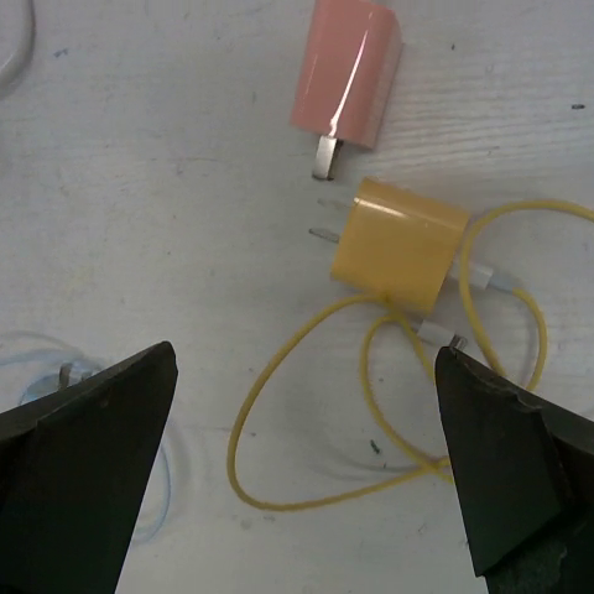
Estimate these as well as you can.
Q: Tell me the distance from the viewpoint to the pink plug @ (349, 77).
A: 54 mm B: 262 mm C: 91 mm D: 155 mm
A: D
Q: By how much should the gripper move forward to bring its tips level with the yellow plug @ (401, 245)?
A: 22 mm B: 100 mm C: 47 mm
A: C
Q: Looking at the image, how far left or right of the fingertips is the yellow plug @ (401, 245)?
A: 34 mm right B: 34 mm left
A: A
